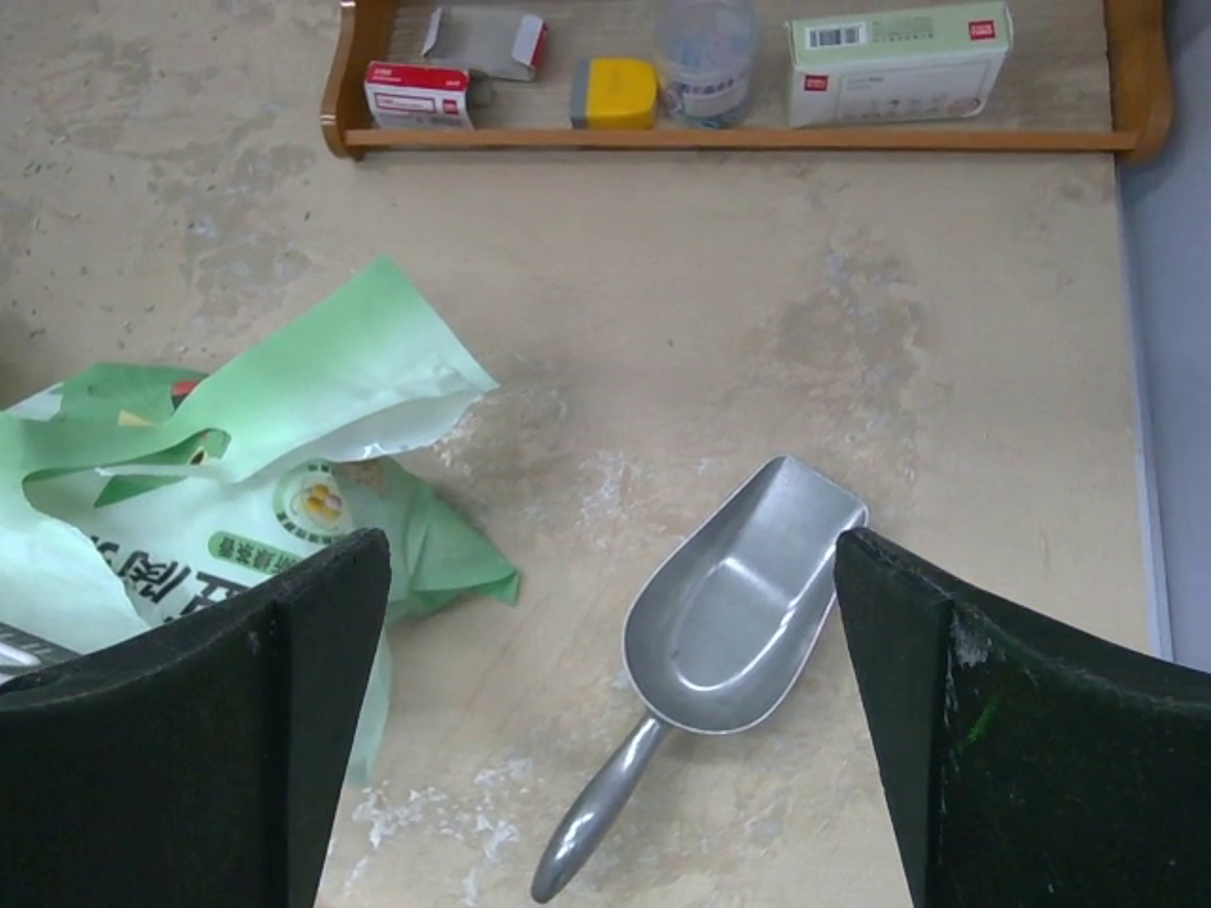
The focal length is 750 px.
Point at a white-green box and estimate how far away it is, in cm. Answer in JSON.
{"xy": [897, 57], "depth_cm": 39.7}
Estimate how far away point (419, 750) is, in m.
0.385
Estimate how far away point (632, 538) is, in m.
0.401
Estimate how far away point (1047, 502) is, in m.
0.375
